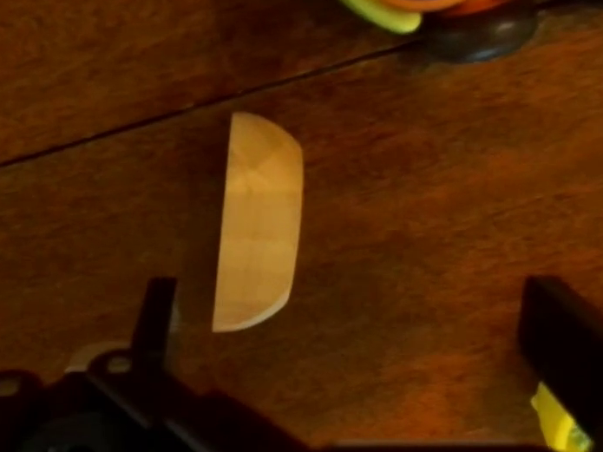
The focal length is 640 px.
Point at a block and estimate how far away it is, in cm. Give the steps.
Location: (258, 226)
Edges: (251, 326), (270, 120)
Span in pixels = √((270 - 251)² + (326 - 120)²) = 207 px
True span ≈ 6.3 cm
Distance = focal length × true span / span in pixels = 640 × 6.3 / 207 = 19.5 cm
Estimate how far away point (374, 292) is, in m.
0.22
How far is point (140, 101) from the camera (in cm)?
19.4
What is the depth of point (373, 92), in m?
0.20
